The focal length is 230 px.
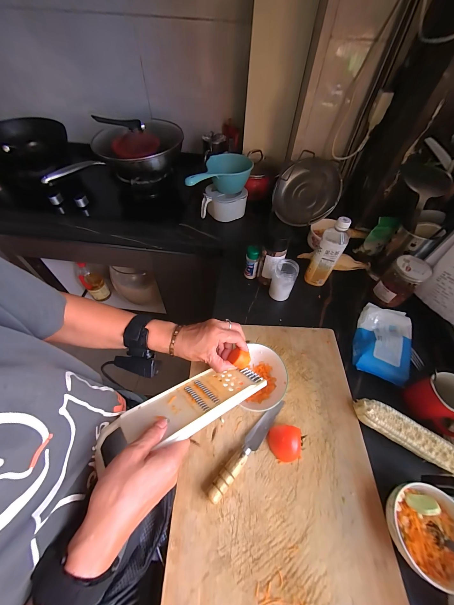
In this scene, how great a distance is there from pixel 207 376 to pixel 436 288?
0.594 metres

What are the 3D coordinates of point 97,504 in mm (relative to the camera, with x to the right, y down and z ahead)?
(-118, 184, 207)

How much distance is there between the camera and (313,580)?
326 millimetres

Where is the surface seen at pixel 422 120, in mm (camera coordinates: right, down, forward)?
(443, -410, 515)

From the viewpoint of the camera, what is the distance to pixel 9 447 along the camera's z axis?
0.173 meters

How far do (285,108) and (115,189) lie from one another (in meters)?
0.956

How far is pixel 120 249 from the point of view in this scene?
33.63 inches

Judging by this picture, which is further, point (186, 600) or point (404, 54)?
point (404, 54)

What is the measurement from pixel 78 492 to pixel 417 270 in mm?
745

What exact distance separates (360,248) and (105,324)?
754 mm

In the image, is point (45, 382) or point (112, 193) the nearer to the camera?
point (45, 382)

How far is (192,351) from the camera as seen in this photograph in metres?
0.356

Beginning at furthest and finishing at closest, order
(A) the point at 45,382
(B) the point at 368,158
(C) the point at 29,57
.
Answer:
(C) the point at 29,57 > (B) the point at 368,158 > (A) the point at 45,382

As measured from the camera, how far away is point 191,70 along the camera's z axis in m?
0.939

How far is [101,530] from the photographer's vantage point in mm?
197

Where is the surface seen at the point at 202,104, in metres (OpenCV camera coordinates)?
(-0.113, -0.925, 1.065)

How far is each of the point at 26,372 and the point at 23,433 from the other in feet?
0.165

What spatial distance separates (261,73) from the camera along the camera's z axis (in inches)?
39.25

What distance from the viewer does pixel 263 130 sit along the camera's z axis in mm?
1219

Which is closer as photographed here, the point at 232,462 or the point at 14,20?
the point at 232,462

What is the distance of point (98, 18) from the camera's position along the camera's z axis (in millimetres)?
793

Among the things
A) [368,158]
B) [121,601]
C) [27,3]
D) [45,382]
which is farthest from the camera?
[27,3]

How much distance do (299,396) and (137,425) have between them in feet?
1.041
